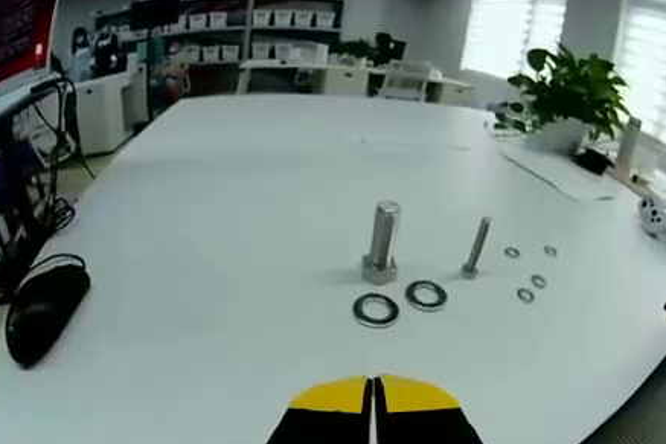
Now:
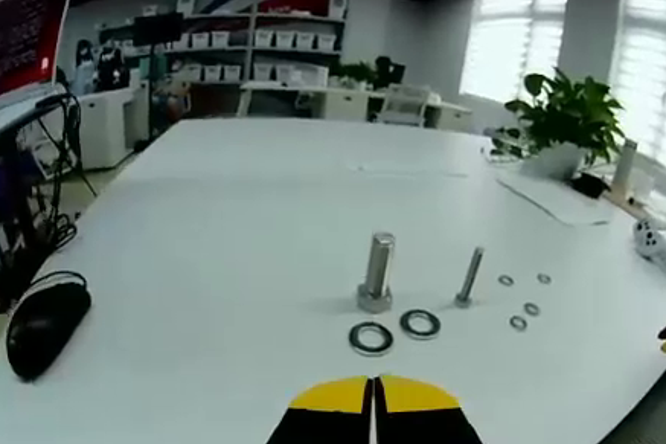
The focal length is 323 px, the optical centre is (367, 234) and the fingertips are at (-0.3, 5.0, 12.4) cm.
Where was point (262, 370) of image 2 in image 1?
[265, 346]
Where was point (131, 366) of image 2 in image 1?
[131, 348]
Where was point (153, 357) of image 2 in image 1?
[153, 337]
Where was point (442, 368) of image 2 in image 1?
[448, 342]
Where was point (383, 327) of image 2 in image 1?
[388, 298]
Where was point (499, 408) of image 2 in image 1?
[504, 385]
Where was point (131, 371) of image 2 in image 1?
[131, 352]
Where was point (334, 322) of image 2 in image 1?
[338, 293]
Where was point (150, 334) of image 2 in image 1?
[149, 314]
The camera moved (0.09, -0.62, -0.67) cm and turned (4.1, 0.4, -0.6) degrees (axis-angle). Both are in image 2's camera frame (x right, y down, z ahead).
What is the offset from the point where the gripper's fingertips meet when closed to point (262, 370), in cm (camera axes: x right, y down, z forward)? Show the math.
In image 1: (265, 346)
Lens distortion: too large to triangulate
Depth: about 21.0 cm
Right of the camera: about -7.6 cm
Down from the camera: about 9.8 cm
From the fingertips = (right, down, depth) - fingertips = (-7.6, 9.8, 21.0) - (-0.3, 5.0, 12.4) = (-7.3, 4.8, 8.6) cm
Between the fingers? no
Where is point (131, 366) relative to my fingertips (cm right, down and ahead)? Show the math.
In image 1: (131, 348)
Lens distortion: too large to triangulate
Depth: about 18.0 cm
Right of the camera: about -17.8 cm
Down from the camera: about 10.0 cm
From the fingertips = (right, down, depth) - fingertips = (-17.8, 10.0, 18.0) - (-0.3, 5.0, 12.4) = (-17.5, 5.0, 5.6) cm
Between the fingers? no
